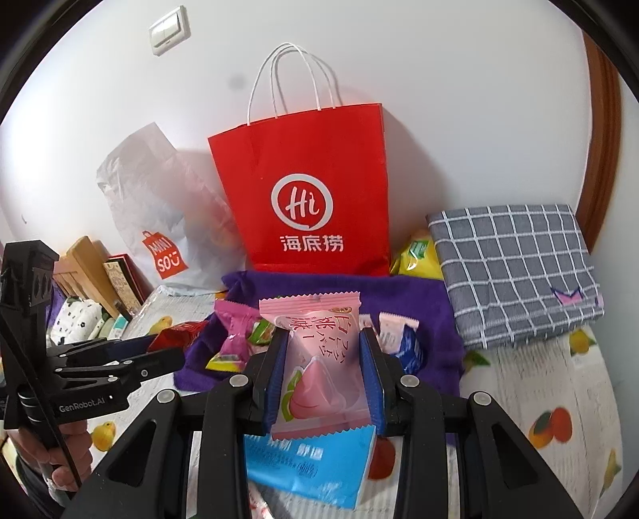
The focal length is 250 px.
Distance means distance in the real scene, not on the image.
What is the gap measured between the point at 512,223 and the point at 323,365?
41.1cm

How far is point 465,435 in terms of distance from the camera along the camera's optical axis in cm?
5.8

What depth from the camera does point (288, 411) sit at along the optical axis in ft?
0.297

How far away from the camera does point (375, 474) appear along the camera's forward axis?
183 mm

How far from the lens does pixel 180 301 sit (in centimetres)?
44.0

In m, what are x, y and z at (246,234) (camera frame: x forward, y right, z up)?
(0.371, -0.123, 0.059)

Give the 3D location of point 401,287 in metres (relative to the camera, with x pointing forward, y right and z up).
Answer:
(0.350, 0.113, -0.023)

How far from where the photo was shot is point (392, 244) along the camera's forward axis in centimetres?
44.9

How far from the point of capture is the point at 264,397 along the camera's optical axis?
0.074 metres

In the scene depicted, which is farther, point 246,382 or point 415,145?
point 415,145

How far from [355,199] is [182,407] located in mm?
286

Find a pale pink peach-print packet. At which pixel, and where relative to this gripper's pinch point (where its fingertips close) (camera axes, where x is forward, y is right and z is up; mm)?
(319, 359), offset (-23, -3, -3)

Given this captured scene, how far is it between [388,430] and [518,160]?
46.9 centimetres

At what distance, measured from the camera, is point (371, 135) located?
0.247 m

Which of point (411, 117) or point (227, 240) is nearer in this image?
point (411, 117)

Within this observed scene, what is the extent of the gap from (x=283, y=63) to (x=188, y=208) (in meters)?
0.275

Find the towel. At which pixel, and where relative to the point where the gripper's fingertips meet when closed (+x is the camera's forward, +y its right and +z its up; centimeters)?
[431,303], offset (18.8, 14.8, -0.7)

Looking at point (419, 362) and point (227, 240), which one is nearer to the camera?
point (419, 362)

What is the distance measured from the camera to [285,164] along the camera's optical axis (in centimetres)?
28.4
